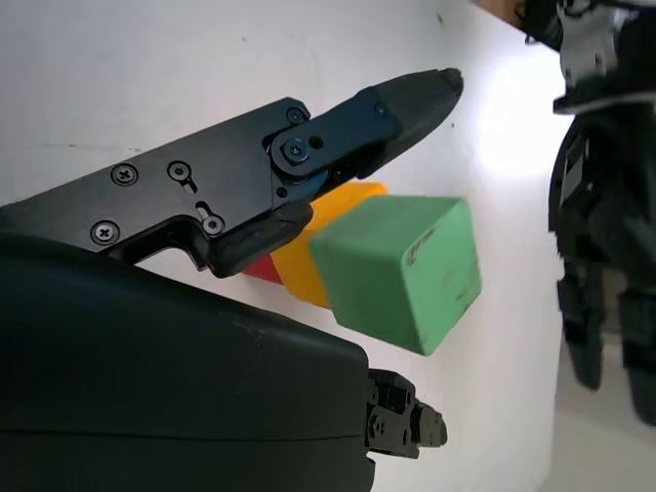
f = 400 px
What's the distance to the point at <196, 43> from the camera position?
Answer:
0.219 m from the camera.
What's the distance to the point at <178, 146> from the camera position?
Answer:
0.077 m from the camera.
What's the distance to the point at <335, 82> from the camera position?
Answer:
0.292 m from the camera.
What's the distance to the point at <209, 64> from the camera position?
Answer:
0.225 m from the camera.
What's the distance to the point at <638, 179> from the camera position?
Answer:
0.204 m from the camera.
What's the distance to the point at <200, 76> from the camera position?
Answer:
0.223 m from the camera.
